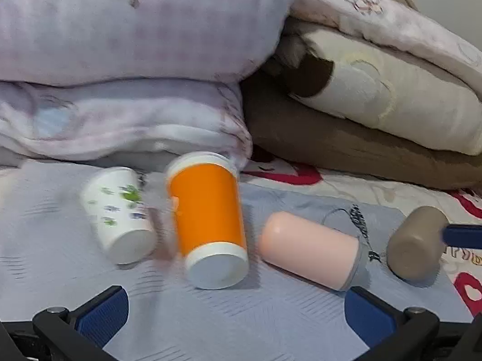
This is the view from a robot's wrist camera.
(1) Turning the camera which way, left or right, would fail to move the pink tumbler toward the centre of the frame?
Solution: left
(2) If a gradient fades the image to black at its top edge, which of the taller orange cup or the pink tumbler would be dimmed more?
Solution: the taller orange cup
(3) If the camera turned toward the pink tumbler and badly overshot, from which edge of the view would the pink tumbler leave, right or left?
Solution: left
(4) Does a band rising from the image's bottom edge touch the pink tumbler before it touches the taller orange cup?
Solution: yes
